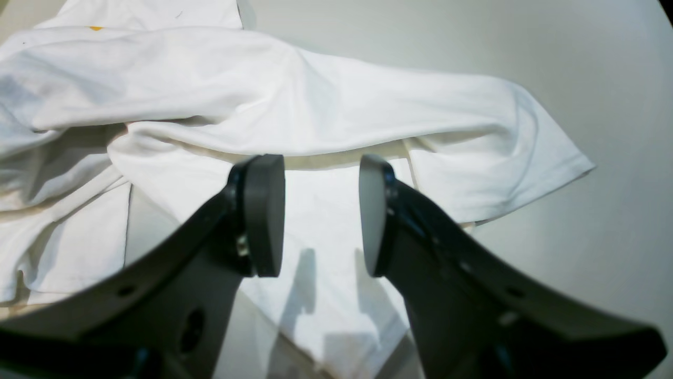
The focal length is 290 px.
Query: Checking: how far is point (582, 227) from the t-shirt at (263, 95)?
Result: 28.8 cm.
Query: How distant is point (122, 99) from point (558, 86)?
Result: 38.7 cm.
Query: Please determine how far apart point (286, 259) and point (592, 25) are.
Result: 36.4 cm.
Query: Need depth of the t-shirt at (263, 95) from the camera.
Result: 26.4 cm.
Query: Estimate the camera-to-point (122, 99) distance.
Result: 24.8 cm.
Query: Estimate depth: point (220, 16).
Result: 30.5 cm.
